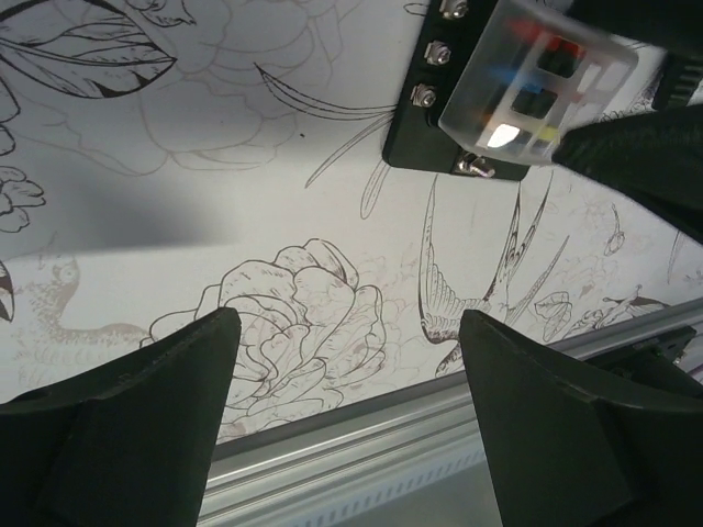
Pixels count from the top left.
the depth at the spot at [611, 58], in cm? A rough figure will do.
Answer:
15 cm
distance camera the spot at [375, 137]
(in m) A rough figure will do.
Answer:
0.17 m
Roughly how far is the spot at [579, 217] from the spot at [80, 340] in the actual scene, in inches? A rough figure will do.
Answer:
11 in
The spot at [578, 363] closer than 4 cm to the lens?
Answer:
no
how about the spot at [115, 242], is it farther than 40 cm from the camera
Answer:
no
